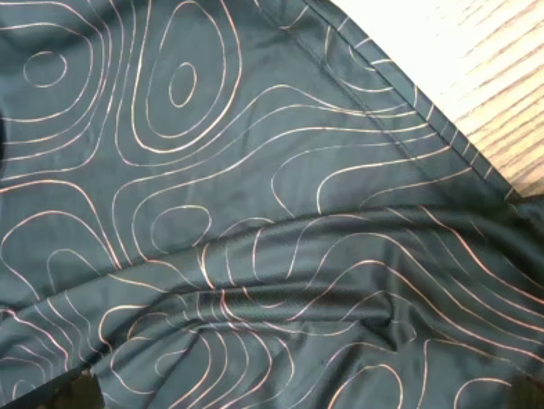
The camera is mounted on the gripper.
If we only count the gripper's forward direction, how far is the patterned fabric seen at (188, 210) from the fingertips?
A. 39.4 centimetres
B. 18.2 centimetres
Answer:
B
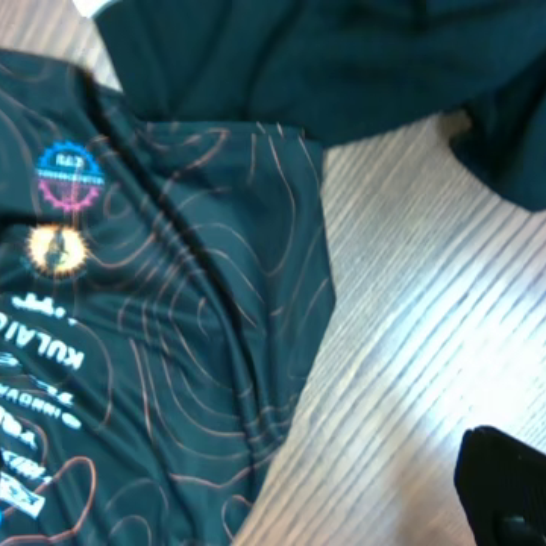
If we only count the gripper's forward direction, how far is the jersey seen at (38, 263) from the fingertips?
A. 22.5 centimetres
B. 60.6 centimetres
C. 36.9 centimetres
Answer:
A
